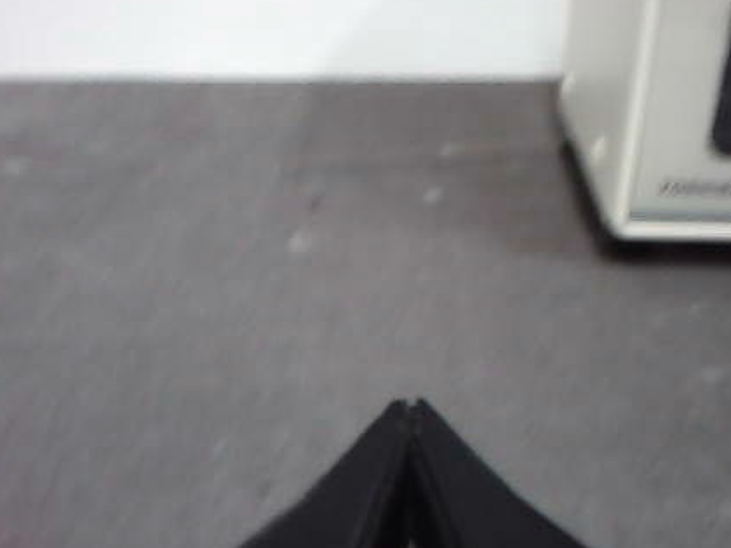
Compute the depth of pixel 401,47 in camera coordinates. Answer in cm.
70.8
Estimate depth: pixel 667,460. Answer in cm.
29.5
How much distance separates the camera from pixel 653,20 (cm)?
34.5
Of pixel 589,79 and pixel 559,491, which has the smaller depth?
pixel 559,491
